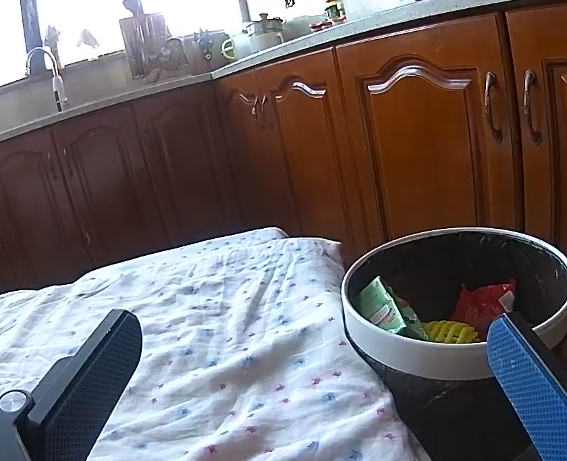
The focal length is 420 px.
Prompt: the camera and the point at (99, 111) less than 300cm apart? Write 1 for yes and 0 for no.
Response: 1

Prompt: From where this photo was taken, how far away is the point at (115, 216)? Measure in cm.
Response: Approx. 160.6cm

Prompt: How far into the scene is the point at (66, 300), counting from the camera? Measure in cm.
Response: Approx. 50.5cm

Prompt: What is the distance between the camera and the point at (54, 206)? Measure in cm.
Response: Approx. 148.2cm

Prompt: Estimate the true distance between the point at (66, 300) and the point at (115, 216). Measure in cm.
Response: Approx. 117.8cm

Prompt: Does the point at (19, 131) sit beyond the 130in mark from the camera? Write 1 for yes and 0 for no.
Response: 0

